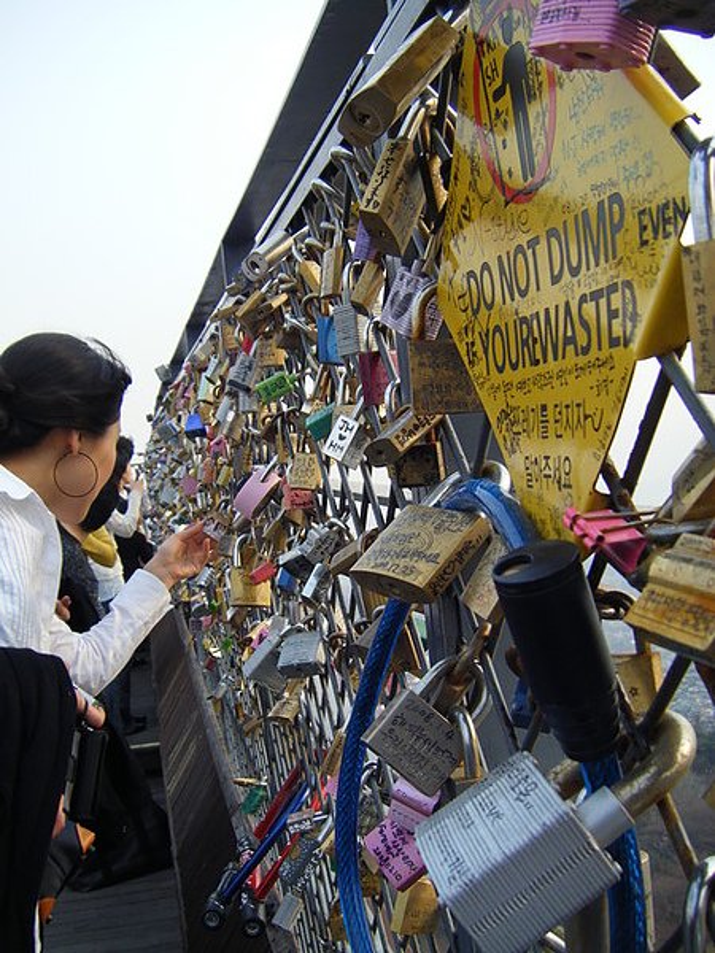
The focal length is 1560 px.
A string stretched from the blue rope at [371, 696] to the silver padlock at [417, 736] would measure 2.6 inches.
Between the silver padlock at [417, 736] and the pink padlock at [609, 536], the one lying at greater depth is the silver padlock.
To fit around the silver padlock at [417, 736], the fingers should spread 1.5 inches.
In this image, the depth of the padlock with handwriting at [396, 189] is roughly 26.2 inches.
